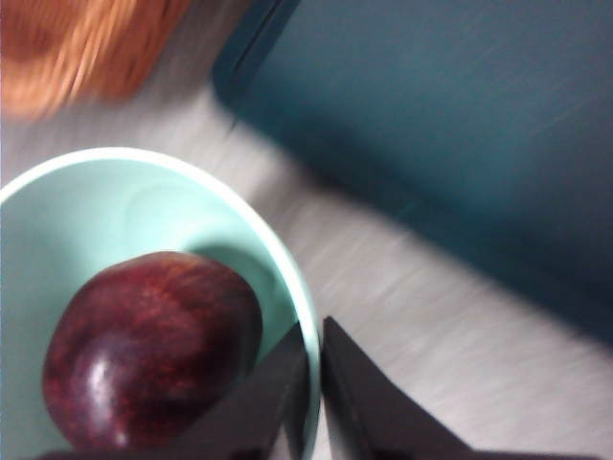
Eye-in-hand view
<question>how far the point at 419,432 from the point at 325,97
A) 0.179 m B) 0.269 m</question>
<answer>A) 0.179 m</answer>
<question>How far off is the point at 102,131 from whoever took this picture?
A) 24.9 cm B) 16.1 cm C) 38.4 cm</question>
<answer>A) 24.9 cm</answer>
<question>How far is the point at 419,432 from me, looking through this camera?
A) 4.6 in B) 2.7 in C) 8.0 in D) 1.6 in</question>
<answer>B) 2.7 in</answer>
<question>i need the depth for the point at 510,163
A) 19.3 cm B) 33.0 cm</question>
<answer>A) 19.3 cm</answer>
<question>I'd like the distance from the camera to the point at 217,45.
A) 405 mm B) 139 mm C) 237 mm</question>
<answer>C) 237 mm</answer>
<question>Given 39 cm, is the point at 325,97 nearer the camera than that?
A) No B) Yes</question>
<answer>B) Yes</answer>
